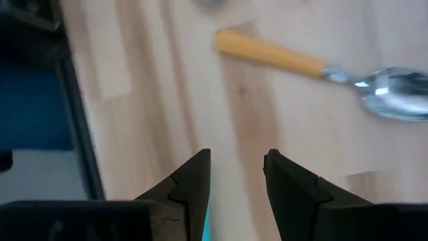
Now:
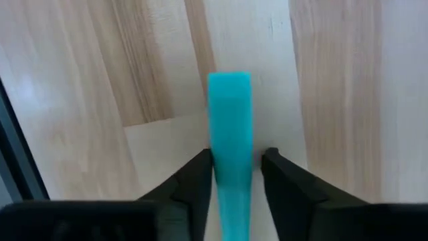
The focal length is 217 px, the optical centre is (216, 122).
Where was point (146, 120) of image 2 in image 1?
hidden
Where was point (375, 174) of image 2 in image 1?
hidden
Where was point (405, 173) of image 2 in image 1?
hidden
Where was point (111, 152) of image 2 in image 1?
hidden
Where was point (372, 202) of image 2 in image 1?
on the gripper
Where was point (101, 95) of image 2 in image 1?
hidden
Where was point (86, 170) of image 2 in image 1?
hidden
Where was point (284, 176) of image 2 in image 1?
on the gripper
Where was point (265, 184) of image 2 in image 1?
on the gripper
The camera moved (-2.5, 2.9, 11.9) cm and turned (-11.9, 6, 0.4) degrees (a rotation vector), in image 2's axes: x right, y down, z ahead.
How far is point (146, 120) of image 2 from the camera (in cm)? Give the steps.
Same point in image 1: hidden, so can't triangulate
Estimated depth ≈ 10.0 cm
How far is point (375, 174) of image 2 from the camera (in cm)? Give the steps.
Same point in image 1: hidden, so can't triangulate
Estimated depth ≈ 10.3 cm
